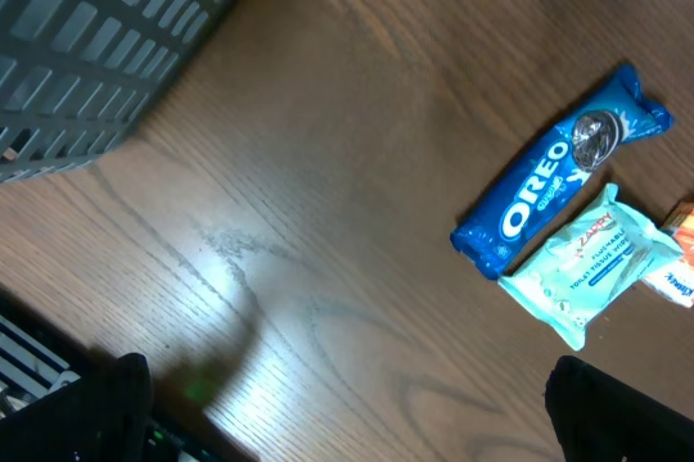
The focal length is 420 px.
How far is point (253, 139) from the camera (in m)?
0.355
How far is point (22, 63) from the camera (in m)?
0.173
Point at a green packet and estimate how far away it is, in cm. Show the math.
Position in the image: (609, 248)
Opposite edges: (537, 317), (645, 217)
Size in the image = sqrt((645 - 537)**2 + (317 - 217)**2) = 147 px
True size ~ 11.4 cm
Depth = focal length * true size / size in the image = 420 * 11.4 / 147 = 32.6 cm
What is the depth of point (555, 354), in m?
0.380
